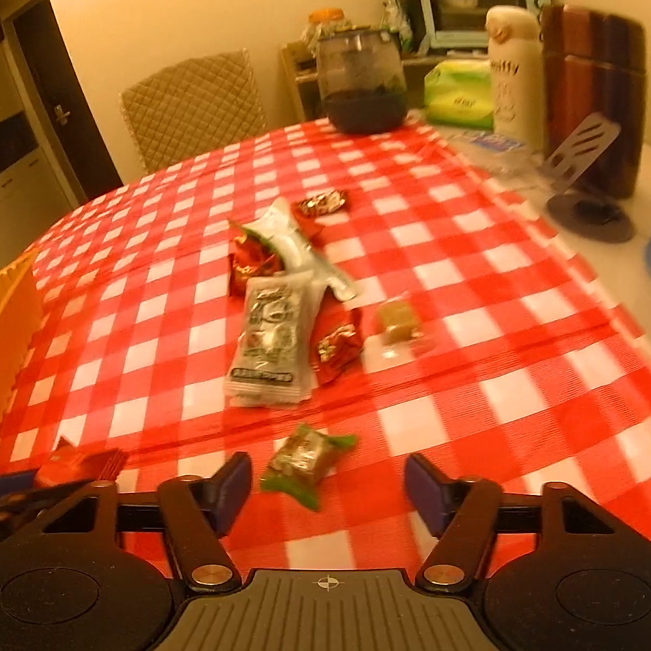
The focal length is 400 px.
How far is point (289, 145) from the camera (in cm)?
52.1
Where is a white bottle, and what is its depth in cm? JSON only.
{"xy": [513, 74], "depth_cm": 32.2}
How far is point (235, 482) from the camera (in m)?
0.106
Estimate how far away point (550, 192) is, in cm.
31.9
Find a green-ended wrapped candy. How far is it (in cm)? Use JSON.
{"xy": [304, 460], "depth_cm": 17.3}
